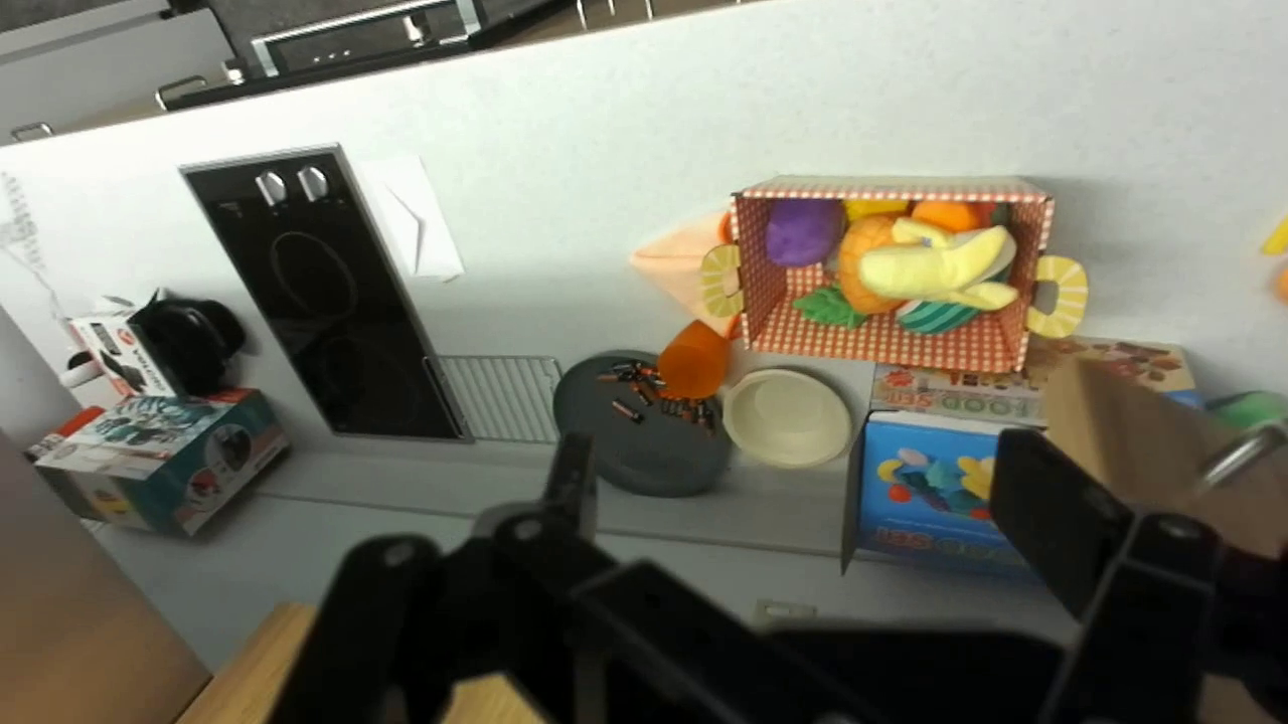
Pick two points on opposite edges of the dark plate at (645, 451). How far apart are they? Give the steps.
Real size: about 25.7 cm
Opposite edges: (566, 372), (717, 481)
Size in pixels = sqrt((717 - 566)^2 + (481 - 372)^2) = 186 px
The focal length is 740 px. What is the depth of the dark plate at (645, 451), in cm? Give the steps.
Depth = focal length * real size / size in pixels = 740 * 25.7 / 186 = 102.2 cm
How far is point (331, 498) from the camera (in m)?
1.295
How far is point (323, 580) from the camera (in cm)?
114.5
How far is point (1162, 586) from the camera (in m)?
0.094
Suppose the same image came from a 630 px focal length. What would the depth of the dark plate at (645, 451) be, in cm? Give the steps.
Depth = focal length * real size / size in pixels = 630 * 25.7 / 186 = 87.0 cm
